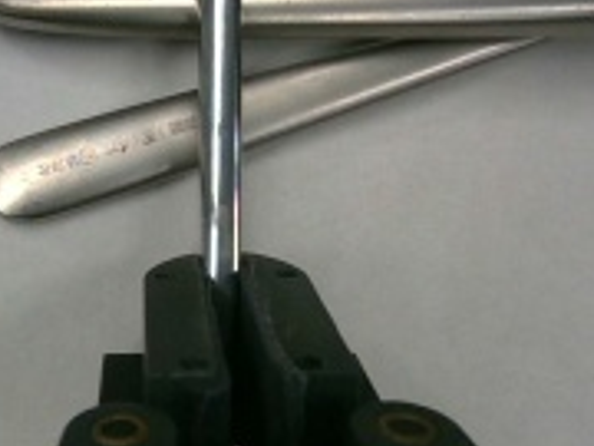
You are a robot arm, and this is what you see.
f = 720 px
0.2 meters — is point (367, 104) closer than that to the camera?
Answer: Yes
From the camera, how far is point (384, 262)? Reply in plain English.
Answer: I'd estimate 0.120 meters.
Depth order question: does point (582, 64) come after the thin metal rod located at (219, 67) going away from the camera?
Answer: Yes
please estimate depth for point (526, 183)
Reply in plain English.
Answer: 0.129 meters, roughly.
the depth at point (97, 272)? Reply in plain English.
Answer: Roughly 0.109 meters from the viewpoint.
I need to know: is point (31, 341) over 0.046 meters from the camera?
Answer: Yes
